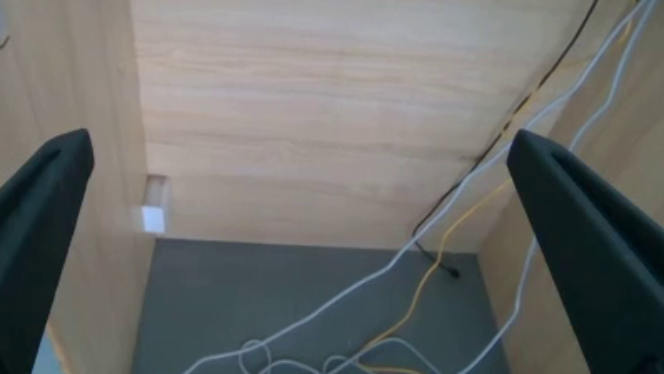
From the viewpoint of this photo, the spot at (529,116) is 1058 mm away.
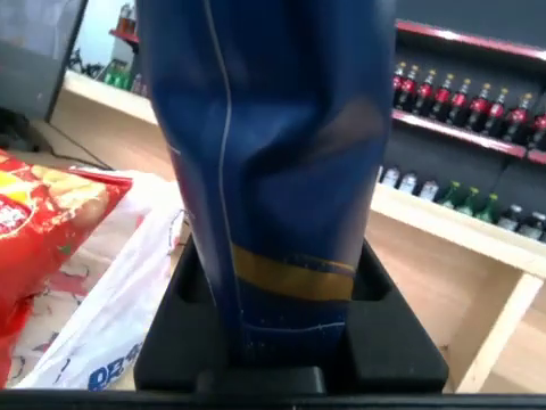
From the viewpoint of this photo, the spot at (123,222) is 354 mm away.
